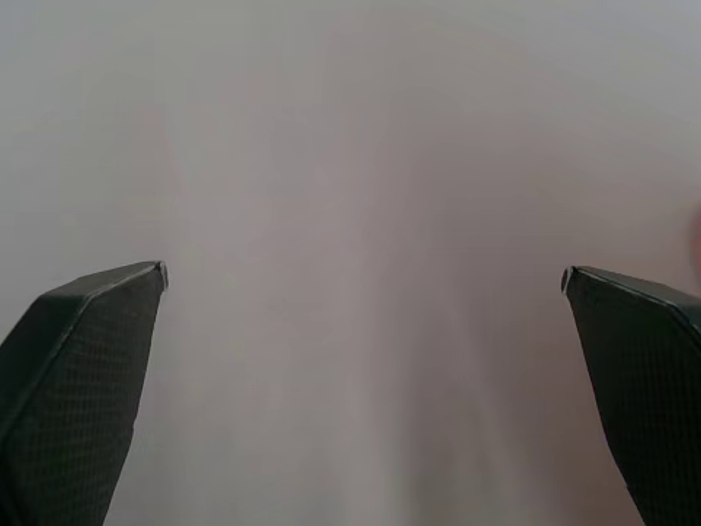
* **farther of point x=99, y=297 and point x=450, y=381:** point x=450, y=381
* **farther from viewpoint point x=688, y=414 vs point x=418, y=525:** point x=418, y=525
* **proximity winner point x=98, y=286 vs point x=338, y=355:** point x=98, y=286
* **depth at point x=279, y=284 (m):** 0.142
